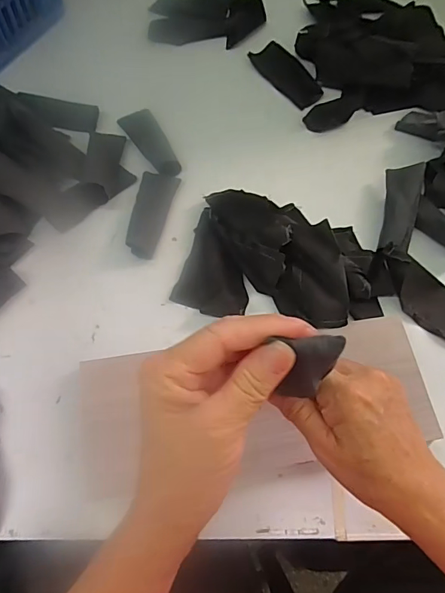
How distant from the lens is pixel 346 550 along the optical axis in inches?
19.79

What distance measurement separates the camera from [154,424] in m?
0.198

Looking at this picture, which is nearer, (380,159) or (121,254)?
(121,254)

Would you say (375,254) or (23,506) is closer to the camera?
(23,506)

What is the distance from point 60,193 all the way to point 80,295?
0.382 feet

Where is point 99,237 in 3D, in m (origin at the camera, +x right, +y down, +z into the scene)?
(-0.136, -0.065, 0.469)

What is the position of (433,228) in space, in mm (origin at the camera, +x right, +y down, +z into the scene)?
(230, -75, 464)

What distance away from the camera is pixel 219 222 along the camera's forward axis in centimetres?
45.4

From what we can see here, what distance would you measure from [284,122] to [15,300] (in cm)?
39.5

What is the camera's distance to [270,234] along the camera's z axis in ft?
1.393

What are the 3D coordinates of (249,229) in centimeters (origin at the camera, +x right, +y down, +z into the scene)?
(2.8, -6.8, 43.5)

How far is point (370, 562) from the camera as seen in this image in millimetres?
491

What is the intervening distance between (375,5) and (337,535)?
2.282 feet

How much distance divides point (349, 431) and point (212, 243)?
255 mm

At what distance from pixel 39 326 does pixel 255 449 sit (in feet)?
0.793

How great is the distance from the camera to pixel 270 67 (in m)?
0.581

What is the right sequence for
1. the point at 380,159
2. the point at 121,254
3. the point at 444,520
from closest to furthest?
the point at 444,520, the point at 121,254, the point at 380,159

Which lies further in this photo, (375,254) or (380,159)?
(380,159)

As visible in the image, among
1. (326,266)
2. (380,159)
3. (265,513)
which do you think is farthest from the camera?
(380,159)

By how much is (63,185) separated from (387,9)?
0.533 metres

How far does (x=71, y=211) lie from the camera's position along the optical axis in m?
0.469

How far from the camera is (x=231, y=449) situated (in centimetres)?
19.0

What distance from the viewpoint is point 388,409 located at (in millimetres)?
256
